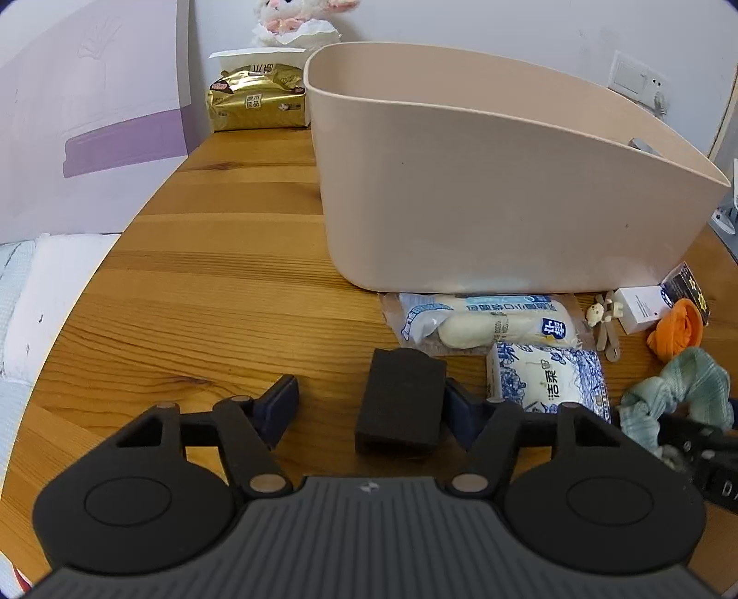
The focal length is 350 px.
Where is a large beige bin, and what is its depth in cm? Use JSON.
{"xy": [470, 171], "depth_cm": 12.7}
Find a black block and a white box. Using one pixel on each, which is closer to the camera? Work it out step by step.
Black block: at (403, 394), depth ≈ 13.1 cm
White box: at (644, 304), depth ≈ 18.6 cm
Compare the depths: 13.1 < 18.6
Closer to the camera: black block
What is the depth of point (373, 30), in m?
0.444
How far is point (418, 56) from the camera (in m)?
0.240
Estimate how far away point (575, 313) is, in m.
0.187
